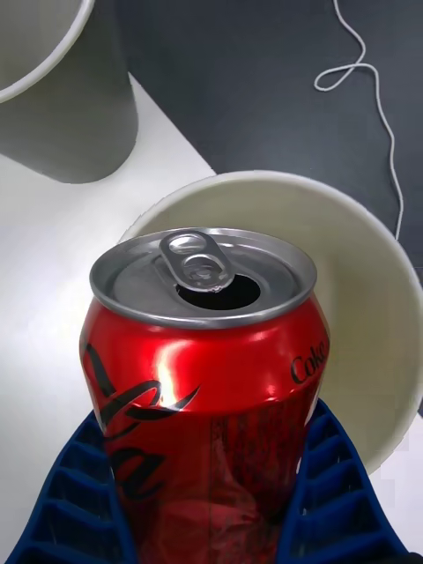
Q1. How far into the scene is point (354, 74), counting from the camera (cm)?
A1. 54.5

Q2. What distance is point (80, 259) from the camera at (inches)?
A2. 17.7

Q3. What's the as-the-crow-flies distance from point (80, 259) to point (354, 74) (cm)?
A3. 50.9

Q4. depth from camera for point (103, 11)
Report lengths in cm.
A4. 24.2

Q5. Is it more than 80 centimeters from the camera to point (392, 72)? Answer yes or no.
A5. no

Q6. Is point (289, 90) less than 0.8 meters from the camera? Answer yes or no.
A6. yes

